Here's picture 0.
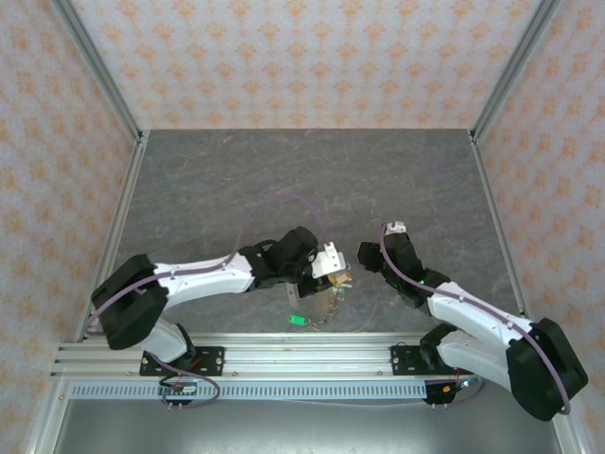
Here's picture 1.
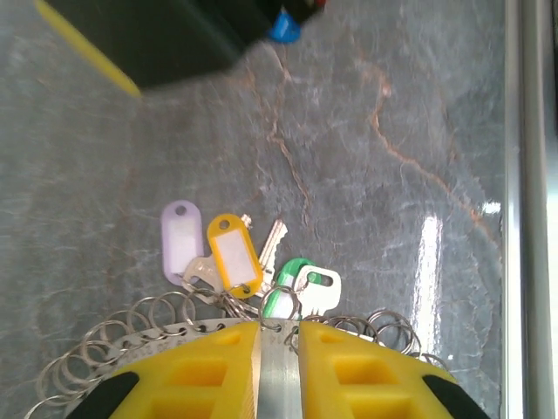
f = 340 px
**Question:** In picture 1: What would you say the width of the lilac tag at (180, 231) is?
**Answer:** About 0.024 m across.

